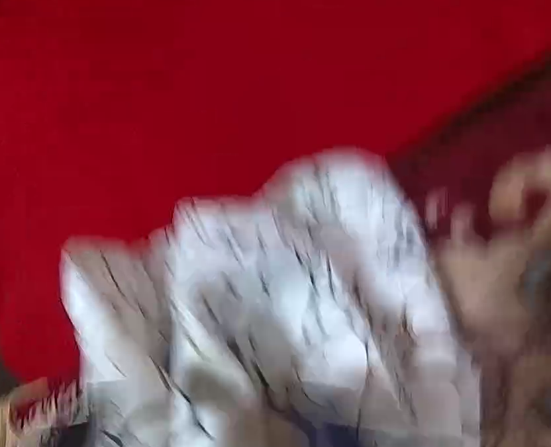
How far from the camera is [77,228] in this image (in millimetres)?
524

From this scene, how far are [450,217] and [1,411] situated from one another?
3.372 ft

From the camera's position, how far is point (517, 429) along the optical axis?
0.518 ft

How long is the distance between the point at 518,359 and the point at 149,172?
1.301 ft

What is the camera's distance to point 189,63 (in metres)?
0.375

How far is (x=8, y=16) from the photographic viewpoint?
16.75 inches

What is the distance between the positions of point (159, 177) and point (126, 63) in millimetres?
136

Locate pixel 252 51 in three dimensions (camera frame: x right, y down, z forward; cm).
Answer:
(-1.5, -15.3, 34.3)

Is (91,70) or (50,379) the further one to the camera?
(50,379)

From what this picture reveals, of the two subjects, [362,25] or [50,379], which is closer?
[362,25]

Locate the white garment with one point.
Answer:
[262, 319]

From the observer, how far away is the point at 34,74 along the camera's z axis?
1.500ft

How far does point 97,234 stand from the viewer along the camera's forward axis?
509mm

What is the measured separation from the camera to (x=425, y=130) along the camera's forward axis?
30.7 centimetres

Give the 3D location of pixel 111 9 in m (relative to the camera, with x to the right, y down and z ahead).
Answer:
(-0.165, -0.242, 0.380)

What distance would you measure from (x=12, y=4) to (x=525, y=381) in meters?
0.655

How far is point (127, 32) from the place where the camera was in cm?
38.8

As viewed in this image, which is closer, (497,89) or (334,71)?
(497,89)
